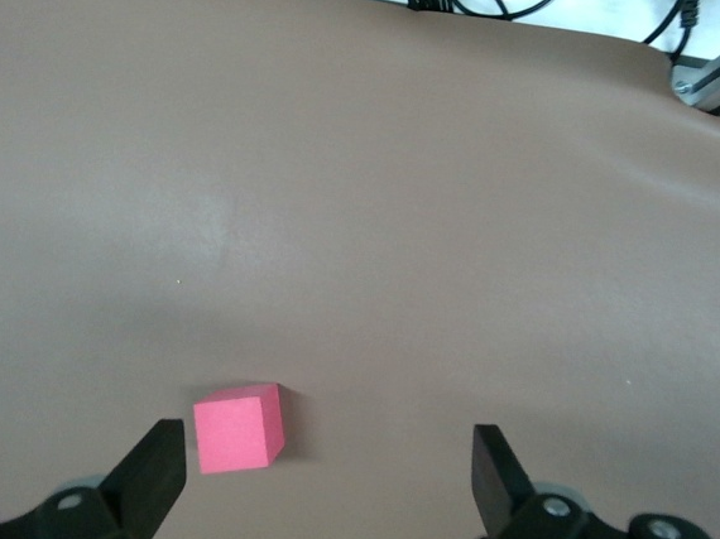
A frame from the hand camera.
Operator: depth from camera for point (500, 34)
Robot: Approx. 462 millimeters
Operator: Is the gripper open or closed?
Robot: The gripper is open, with its two fingers apart.
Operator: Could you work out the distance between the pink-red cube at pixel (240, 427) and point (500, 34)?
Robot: Approx. 429 millimeters
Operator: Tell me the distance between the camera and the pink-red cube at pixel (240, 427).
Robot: Approx. 409 millimeters
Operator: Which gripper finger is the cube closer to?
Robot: The left finger.
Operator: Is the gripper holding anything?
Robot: No, it's empty.
